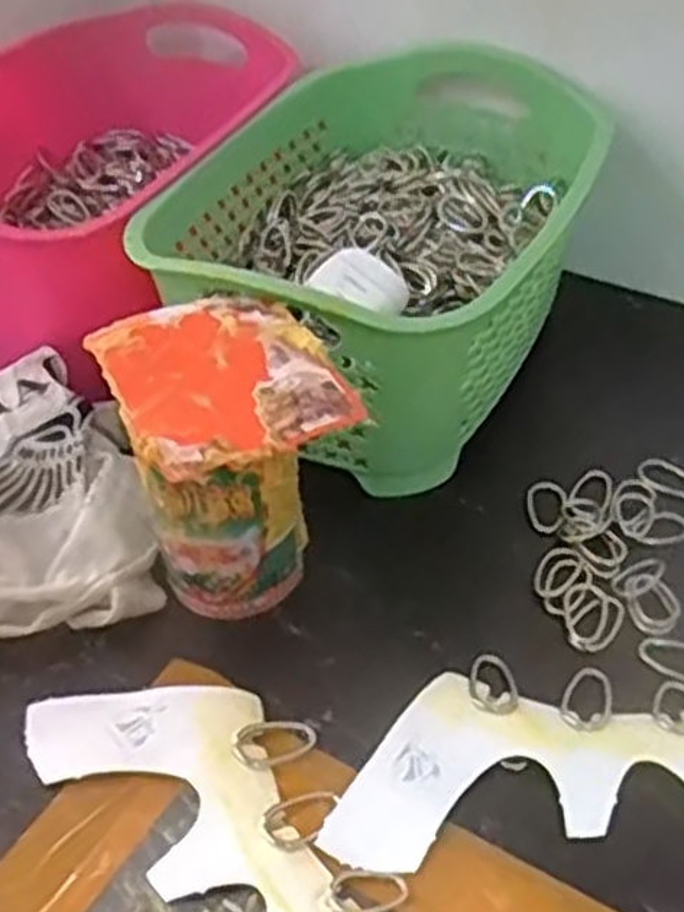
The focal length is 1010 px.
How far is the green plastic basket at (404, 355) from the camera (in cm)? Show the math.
Edge pixels: (305, 452), (590, 188)
Actual size ≈ 21.3 cm
Size in the image = sqrt((590 - 305)^2 + (452 - 188)^2) = 388 px
Depth = focal length * actual size / size in the image = 1010 * 21.3 / 388 = 55.4 cm
